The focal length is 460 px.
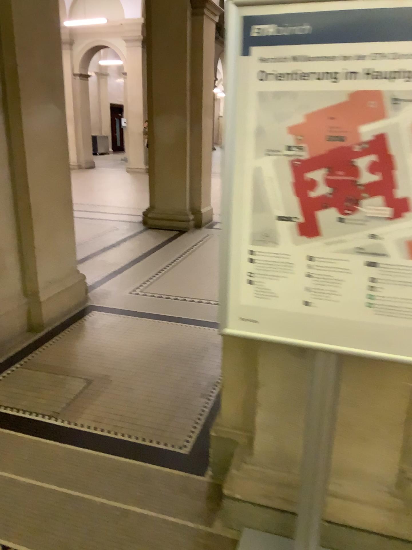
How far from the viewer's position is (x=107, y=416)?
97.9 inches

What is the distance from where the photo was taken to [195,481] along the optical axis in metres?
2.04

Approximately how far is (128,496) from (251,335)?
43.9 inches

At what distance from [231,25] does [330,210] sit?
507mm

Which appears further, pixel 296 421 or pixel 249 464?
pixel 249 464

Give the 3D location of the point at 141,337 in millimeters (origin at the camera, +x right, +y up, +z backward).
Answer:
(-479, -515, -3439)

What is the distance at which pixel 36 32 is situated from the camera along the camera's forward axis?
3.11 m

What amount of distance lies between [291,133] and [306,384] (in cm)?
90

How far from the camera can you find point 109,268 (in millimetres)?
4953

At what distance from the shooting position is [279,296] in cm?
125

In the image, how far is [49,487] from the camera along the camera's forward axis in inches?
78.5

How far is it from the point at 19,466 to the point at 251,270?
1.60 meters

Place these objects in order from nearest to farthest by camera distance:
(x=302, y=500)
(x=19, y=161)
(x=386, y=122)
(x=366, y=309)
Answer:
1. (x=386, y=122)
2. (x=366, y=309)
3. (x=302, y=500)
4. (x=19, y=161)

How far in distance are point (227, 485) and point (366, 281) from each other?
1.12 m

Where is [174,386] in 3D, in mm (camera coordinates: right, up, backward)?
(-192, -721, -2793)

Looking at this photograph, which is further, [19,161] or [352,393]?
[19,161]

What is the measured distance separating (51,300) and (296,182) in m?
2.90

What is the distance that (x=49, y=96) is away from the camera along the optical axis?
130 inches

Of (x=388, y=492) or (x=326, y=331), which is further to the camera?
(x=388, y=492)

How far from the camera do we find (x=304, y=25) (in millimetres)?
1041

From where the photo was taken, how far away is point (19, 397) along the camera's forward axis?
8.66 feet

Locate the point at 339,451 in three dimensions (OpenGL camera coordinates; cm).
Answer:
(49, -67, -167)

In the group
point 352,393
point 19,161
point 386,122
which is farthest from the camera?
point 19,161
